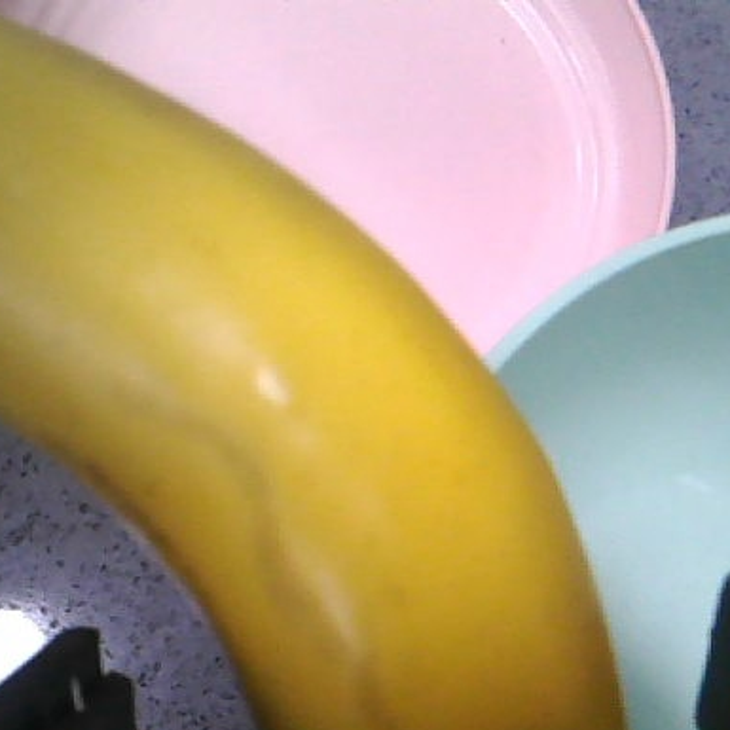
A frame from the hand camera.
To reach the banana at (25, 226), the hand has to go left.
